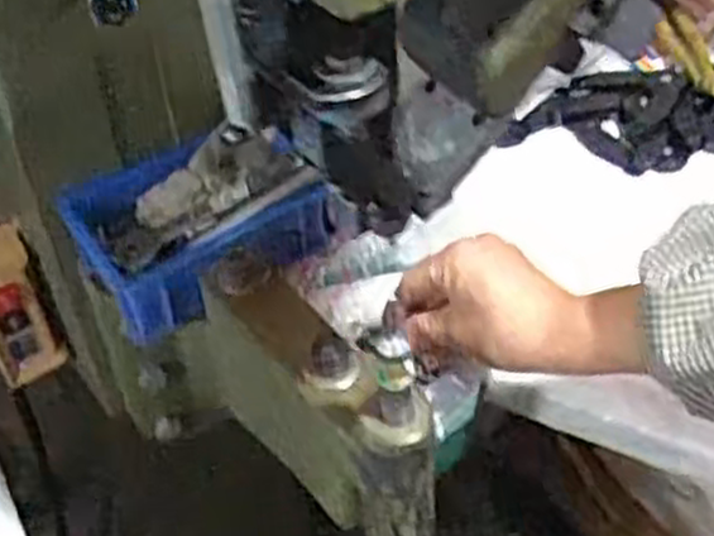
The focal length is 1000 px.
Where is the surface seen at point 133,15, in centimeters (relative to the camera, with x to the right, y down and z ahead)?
(-12.7, -14.3, 55.9)

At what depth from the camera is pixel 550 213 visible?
80.5 centimetres

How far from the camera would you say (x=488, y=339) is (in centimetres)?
53.3

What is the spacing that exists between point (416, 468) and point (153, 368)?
0.244 m

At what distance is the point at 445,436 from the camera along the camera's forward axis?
567 millimetres

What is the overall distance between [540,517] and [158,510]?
45.8 centimetres

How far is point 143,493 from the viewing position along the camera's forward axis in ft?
3.712

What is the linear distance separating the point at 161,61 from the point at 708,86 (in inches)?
19.23

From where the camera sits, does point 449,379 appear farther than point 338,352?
Yes

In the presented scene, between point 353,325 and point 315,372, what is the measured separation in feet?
0.460

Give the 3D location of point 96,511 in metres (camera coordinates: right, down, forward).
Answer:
(-0.292, 0.272, 1.119)

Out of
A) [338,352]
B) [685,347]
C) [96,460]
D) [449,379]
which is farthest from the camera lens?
[96,460]

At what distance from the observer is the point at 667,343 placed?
46.2 cm

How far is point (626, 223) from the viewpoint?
82.0 cm

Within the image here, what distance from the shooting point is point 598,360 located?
51.5 centimetres

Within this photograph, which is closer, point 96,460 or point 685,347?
point 685,347

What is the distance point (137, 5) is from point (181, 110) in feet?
0.295

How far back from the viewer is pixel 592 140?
0.825 metres

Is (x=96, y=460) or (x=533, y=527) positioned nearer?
(x=96, y=460)

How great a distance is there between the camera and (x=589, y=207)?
80.9cm

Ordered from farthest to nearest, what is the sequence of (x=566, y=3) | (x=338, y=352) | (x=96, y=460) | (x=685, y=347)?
1. (x=96, y=460)
2. (x=338, y=352)
3. (x=685, y=347)
4. (x=566, y=3)

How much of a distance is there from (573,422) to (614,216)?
0.717ft

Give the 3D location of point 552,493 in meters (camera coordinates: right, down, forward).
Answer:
(0.236, 0.272, 1.234)
